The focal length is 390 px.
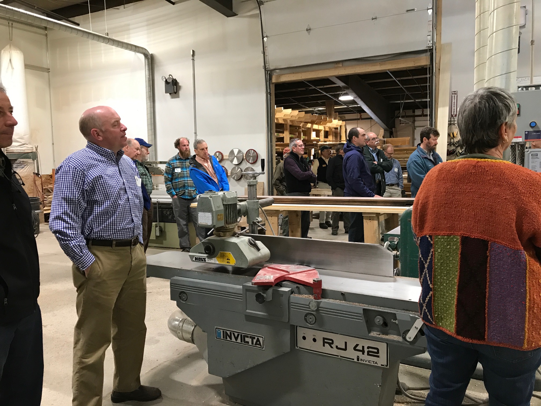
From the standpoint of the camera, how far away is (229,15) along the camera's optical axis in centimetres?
612

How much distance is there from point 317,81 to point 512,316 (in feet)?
25.3

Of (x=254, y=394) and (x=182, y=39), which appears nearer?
(x=254, y=394)

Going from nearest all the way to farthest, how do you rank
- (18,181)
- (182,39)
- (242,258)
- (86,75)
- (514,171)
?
(514,171) → (18,181) → (242,258) → (182,39) → (86,75)

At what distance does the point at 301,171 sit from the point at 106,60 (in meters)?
5.05

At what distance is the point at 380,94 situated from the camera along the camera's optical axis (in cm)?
1043

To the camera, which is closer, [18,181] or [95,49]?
[18,181]

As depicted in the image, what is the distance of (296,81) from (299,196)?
286 cm

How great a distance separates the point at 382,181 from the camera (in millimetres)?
4590

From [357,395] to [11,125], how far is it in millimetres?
1569

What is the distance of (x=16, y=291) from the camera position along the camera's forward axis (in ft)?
3.94

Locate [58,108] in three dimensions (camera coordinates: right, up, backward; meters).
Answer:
(-4.55, 2.02, -8.40)

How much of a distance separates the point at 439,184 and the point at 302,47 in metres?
5.03

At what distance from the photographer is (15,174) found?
1.37m

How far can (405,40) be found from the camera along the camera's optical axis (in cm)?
502

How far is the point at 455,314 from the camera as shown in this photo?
1083 millimetres

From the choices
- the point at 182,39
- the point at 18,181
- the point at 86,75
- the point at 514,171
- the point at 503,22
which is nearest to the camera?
the point at 514,171

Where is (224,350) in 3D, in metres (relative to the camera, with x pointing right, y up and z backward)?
(-0.21, -0.67, -1.77)

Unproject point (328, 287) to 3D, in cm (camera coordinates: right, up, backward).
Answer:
(22, -33, -151)

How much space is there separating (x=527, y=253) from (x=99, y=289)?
1.56 metres

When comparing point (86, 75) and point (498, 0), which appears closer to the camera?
point (498, 0)

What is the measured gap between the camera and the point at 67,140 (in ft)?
27.8

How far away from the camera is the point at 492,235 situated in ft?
3.33
